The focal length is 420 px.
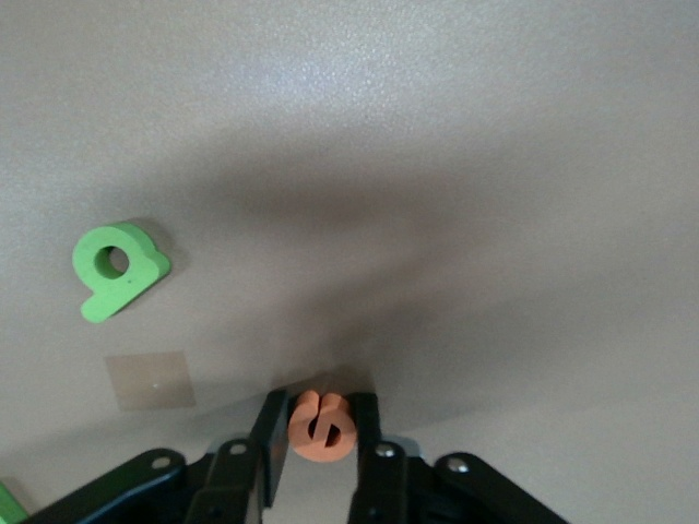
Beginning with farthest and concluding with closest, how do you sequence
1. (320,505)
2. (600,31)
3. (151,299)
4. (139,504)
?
(320,505)
(151,299)
(600,31)
(139,504)

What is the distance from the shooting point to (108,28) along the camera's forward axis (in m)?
0.122

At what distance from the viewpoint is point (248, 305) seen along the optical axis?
0.480 ft

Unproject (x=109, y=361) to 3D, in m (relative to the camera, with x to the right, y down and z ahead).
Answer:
(-0.089, 0.036, 0.154)

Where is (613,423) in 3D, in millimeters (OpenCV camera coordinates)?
(99, 60, 158)

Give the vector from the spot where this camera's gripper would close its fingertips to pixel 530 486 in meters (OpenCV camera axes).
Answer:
(0.082, 0.029, 0.004)

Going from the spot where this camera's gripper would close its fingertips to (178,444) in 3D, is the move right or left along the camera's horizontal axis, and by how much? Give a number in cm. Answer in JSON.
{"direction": "left", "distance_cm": 5.7}

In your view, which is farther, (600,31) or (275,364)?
(275,364)

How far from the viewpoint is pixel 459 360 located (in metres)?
0.151

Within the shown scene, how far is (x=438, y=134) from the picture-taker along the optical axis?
129 mm

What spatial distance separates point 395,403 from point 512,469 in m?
0.056

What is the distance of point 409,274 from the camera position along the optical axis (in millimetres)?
142

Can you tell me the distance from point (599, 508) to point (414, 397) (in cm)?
9.3

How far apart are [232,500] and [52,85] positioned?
0.128 m

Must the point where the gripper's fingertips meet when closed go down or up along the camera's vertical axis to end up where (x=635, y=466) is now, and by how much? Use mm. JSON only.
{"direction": "down", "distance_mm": 20}

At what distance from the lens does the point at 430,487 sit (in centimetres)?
10.9

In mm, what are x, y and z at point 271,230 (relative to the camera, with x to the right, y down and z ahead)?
(-26, -11, 139)

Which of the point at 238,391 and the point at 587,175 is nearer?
the point at 587,175

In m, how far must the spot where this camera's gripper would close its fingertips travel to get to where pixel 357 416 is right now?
0.030

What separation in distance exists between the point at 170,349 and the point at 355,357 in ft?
0.219

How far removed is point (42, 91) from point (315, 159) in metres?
0.085

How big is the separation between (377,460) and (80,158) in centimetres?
12.8

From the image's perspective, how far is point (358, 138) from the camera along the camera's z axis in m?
0.130

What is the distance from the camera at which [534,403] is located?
0.512 feet

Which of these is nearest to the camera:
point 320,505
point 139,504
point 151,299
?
point 139,504

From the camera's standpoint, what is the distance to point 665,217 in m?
0.135
